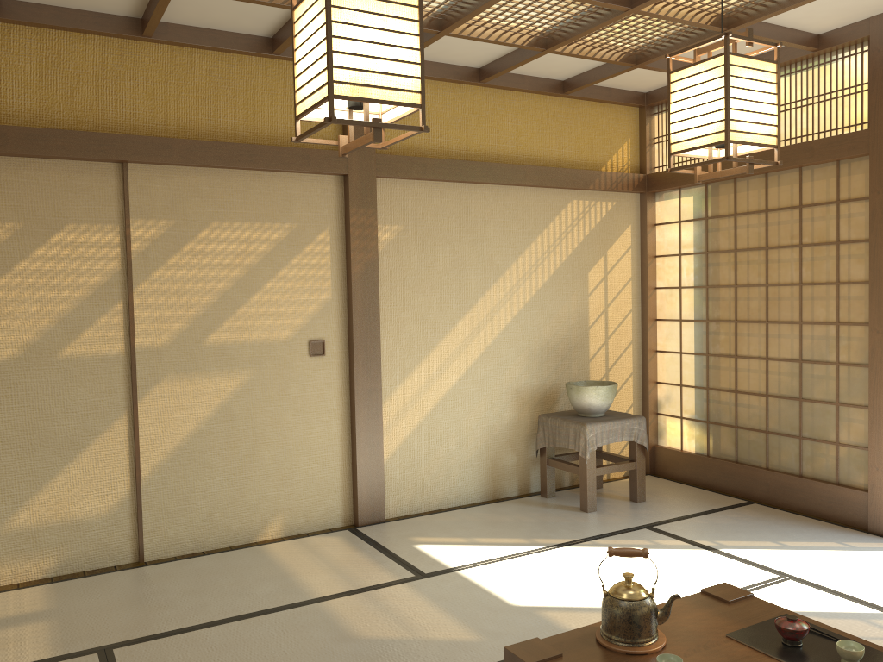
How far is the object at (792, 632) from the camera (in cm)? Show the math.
Edges: (775, 627), (809, 627)
Physical span ~ 10.7 cm
Span in pixels = 809 - 775 = 34 px
Focal length ~ 760 px
Depth = focal length * physical span / span in pixels = 760 * 10.7 / 34 = 239.2 cm
